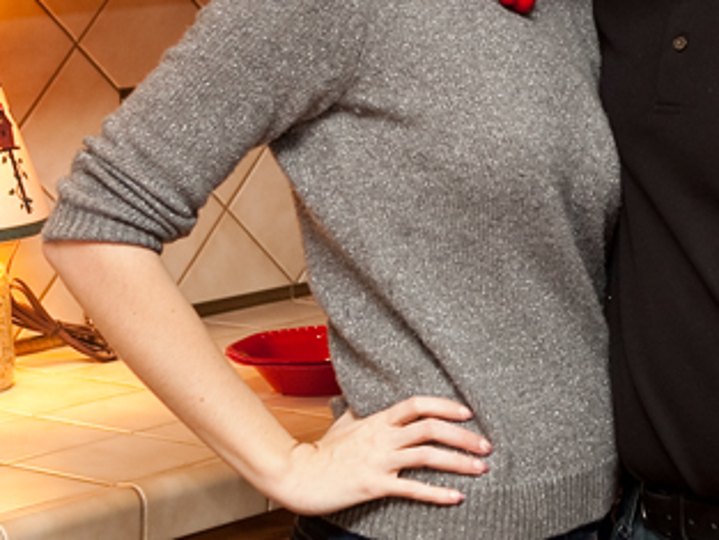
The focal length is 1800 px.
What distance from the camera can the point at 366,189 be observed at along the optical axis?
1.53m

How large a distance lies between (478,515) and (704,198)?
1.09ft

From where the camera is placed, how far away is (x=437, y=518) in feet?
5.14

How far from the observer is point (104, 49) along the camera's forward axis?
2558mm

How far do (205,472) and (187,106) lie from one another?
58 cm

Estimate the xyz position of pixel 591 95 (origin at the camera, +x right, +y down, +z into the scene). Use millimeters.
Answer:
(210, -158, 1621)

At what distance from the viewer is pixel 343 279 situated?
1.58 m

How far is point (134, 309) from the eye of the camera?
1548 mm

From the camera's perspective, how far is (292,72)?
4.84 feet

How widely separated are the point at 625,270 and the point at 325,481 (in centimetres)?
32

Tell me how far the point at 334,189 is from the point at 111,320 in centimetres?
22

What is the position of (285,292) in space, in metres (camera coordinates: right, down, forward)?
(-0.11, 0.03, 2.76)

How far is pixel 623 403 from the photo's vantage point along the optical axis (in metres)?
1.59

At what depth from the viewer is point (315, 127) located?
1.54 metres

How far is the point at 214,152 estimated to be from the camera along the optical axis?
1486 millimetres

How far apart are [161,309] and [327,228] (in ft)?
0.50

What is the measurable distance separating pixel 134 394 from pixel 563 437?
84 cm

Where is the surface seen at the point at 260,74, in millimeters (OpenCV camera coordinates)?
(-79, -157, 1464)
